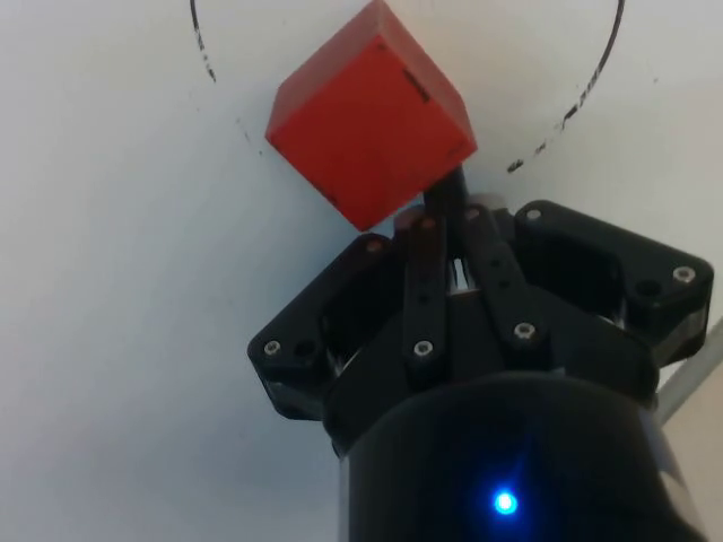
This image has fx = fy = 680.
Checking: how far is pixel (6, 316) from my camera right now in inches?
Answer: about 12.1 inches
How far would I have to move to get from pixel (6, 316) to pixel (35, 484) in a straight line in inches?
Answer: about 5.1 inches
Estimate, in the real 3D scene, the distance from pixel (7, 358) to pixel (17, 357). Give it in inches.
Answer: about 0.2 inches
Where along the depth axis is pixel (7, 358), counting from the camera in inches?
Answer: about 12.8 inches
